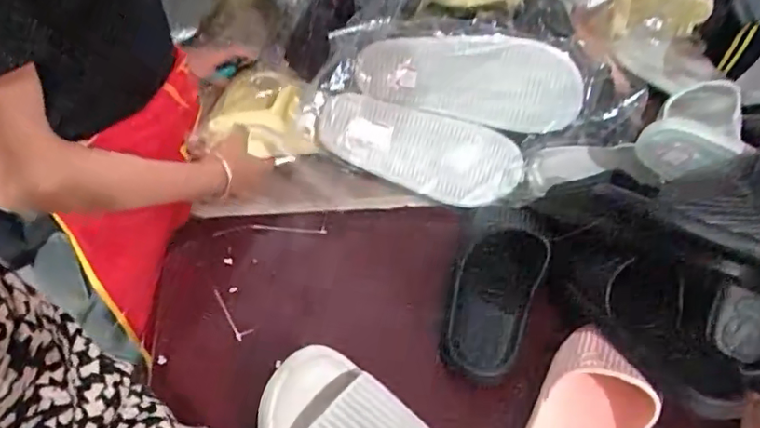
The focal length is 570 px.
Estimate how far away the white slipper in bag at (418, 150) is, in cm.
77.1
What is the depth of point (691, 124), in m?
0.770
